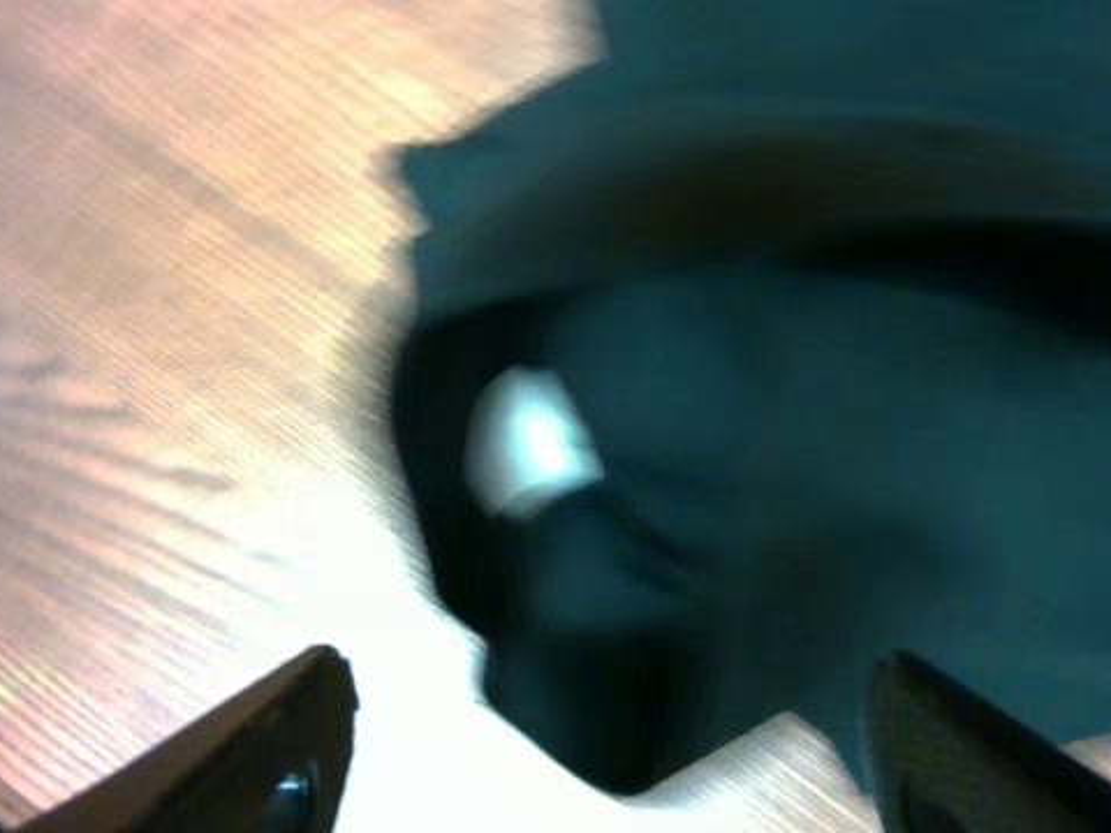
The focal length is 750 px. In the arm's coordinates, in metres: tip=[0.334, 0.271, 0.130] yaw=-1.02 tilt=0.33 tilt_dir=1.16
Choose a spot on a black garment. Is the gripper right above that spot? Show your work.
Black garment: pixel (883, 239)
Spot straight below the gripper: (697, 458)
Gap right in the image ~ 0.050 m
Gap up in the image ~ 0.064 m
Image right, in the arm's axes = (cos(yaw), sin(yaw)) = (cos(-1.02), sin(-1.02)) = (0.523, -0.852)
Image up, in the arm's axes = (-sin(yaw), cos(yaw)) = (0.852, 0.523)
Move = gap right * image right + gap up * image up = 0.050 * (0.523, -0.852) + 0.064 * (0.852, 0.523) = (0.081, -0.009) m
Goal = tip + move = (0.334, 0.271) + (0.081, -0.009) = (0.415, 0.262) m
Distance to move = sqrt(0.081**2 + (-0.009)**2) = 0.081 m
Lined up (within 0.02 m)? 0.081 >= 0.02, so no
